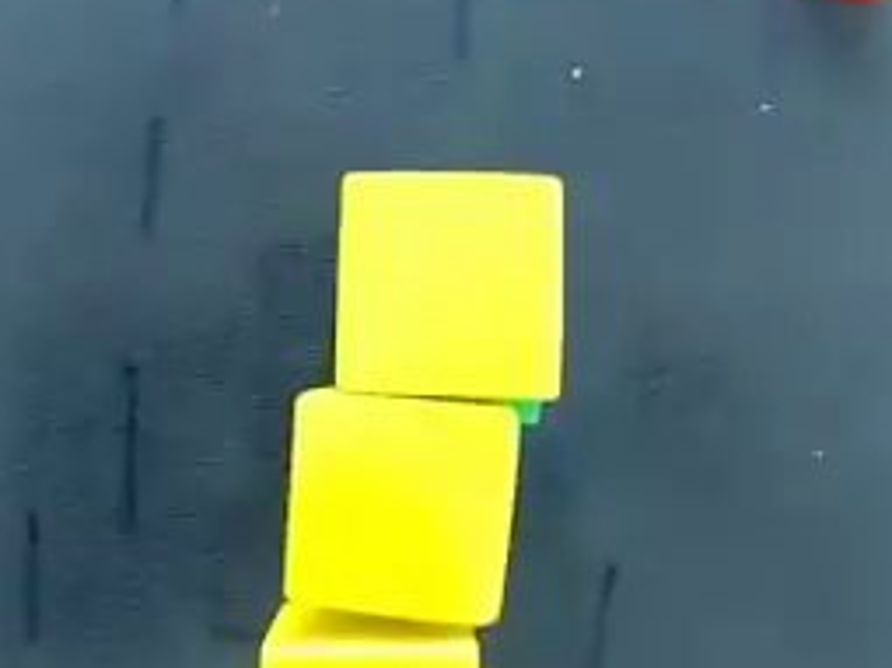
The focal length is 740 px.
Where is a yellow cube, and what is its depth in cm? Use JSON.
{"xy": [449, 257], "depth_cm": 9.5}
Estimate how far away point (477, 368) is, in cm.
9.5
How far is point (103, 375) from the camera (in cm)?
19.6
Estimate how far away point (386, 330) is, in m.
0.10
